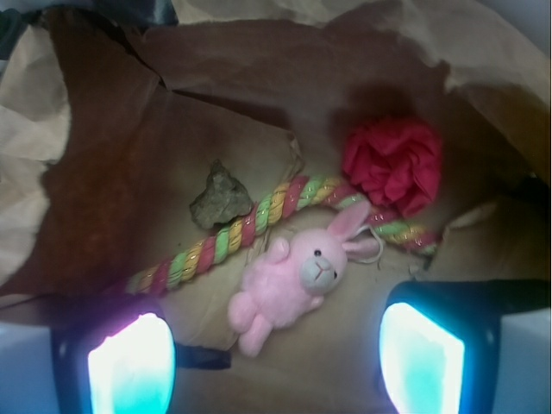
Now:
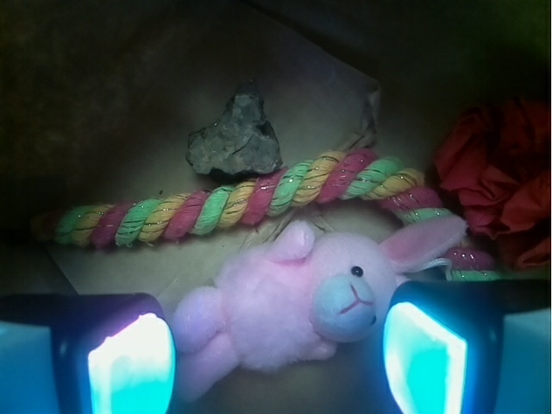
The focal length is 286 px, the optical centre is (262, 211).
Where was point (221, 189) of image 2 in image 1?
[222, 231]
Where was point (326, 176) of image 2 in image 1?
[282, 203]
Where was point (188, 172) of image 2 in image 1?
[192, 224]
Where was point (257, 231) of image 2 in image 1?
[252, 247]
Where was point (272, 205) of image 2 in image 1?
[257, 230]
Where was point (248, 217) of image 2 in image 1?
[245, 242]
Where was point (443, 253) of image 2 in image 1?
[363, 222]
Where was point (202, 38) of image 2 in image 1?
[163, 128]
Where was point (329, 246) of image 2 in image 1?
[298, 243]
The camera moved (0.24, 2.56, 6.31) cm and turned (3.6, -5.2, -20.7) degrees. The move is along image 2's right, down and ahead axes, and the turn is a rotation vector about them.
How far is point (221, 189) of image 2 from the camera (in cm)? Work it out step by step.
Match in image 1: (222, 231)
Lens distortion: small
Corrected for the turn = (222, 231) rotated by (-3.6, 5.2, 20.7) degrees = (240, 238)
Shift in y = 238 - 189 = 49 px
Pixels from centre = 238 - 211 = 27 px
Depth = (focal length * move down - pixels from centre * move ahead) / shift = (286 * 2.56 - 27 * 6.31) / 49 = (732.16 - 170.37) / 49 = 561.79 / 49 = 11.5 cm
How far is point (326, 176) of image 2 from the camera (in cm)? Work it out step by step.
Match in image 1: (282, 203)
Lens distortion: small
Corrected for the turn = (282, 203) rotated by (-3.6, 5.2, 20.7) degrees = (306, 233)
Shift in y = 233 - 176 = 57 px
Pixels from centre = 233 - 211 = 22 px
Depth = (focal length * move down - pixels from centre * move ahead) / shift = (286 * 2.56 - 22 * 6.31) / 57 = (732.16 - 138.82) / 57 = 593.34 / 57 = 10.4 cm
